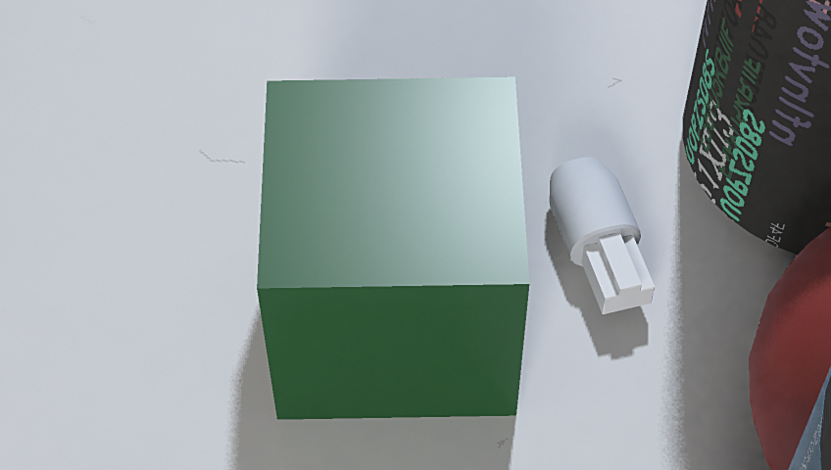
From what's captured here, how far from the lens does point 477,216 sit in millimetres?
312

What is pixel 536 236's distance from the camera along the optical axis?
1.222 feet

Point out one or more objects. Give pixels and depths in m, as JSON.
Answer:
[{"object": "plug", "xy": [601, 233], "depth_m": 0.356}]

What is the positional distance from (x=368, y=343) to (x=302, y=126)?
0.152 ft

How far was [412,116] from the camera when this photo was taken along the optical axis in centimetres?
32.7

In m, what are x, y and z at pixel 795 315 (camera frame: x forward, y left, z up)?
(0.297, -0.071, -0.015)

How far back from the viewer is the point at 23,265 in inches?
14.50

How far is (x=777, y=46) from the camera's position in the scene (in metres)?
0.319

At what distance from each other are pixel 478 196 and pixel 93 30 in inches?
5.61

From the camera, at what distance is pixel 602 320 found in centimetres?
35.9

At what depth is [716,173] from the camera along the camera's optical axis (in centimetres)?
36.3

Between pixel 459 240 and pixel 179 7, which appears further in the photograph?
pixel 179 7

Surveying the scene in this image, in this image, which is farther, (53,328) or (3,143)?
(3,143)

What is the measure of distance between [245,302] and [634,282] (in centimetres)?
8.8

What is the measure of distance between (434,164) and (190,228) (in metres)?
0.080

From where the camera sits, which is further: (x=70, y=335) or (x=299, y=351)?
(x=70, y=335)

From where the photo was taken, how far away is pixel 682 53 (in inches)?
15.95

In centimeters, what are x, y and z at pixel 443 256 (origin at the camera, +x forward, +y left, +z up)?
(30.6, -0.5, -0.4)
